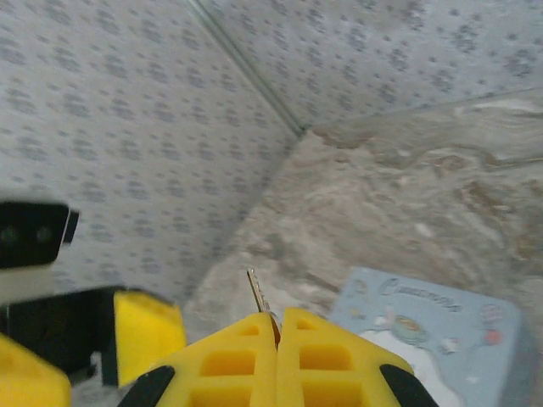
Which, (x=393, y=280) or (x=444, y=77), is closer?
(x=393, y=280)

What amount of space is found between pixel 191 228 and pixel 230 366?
0.76 meters

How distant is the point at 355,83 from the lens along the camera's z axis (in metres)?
0.71

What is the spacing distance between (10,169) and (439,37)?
776 mm

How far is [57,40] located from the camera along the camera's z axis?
626 millimetres

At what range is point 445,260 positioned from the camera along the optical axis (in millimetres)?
410

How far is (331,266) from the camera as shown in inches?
20.85

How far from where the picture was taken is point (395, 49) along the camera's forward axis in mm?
588

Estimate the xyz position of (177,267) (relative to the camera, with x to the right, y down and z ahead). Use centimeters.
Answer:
(-22.8, 15.3, 79.5)

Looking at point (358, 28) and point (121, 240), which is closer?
point (358, 28)

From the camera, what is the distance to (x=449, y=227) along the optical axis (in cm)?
43.6

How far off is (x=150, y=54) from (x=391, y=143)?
547 millimetres

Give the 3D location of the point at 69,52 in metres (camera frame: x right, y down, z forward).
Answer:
(-0.395, -0.295, 0.639)

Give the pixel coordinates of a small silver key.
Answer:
(258, 293)

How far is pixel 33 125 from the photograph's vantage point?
0.61 m

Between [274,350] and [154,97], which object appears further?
[154,97]

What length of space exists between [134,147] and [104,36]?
228mm

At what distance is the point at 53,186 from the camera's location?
639 mm
